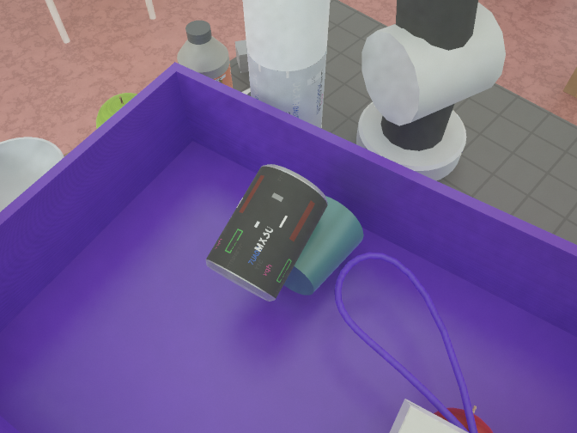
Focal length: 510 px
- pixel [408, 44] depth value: 50 centimetres.
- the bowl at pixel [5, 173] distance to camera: 63 centimetres.
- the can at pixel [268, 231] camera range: 44 centimetres.
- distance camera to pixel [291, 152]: 57 centimetres.
